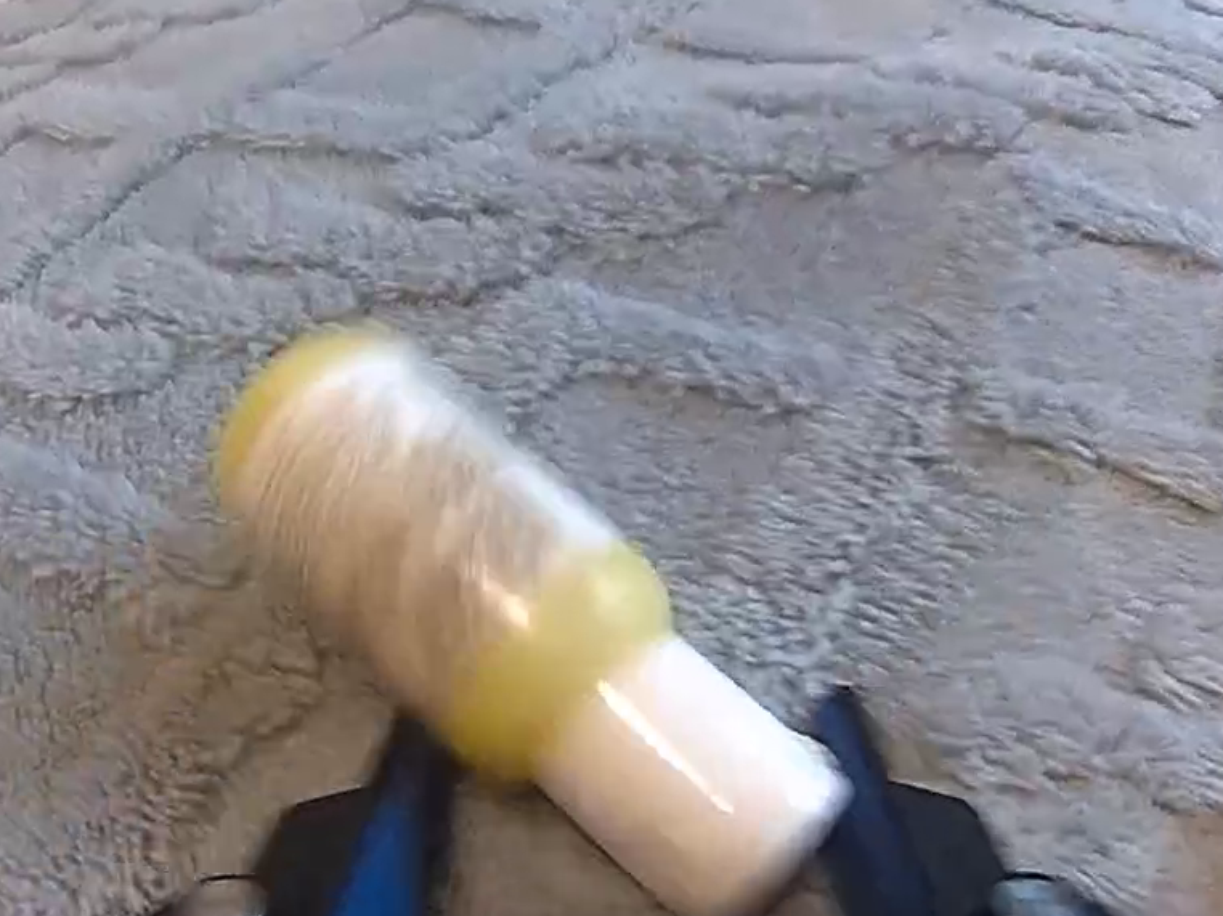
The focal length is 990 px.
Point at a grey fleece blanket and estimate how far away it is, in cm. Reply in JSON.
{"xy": [1080, 315], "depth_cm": 16.3}
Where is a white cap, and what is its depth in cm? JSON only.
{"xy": [671, 764], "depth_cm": 9.8}
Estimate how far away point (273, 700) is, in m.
0.12
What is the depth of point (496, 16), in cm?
21.8
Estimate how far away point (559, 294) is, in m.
0.16
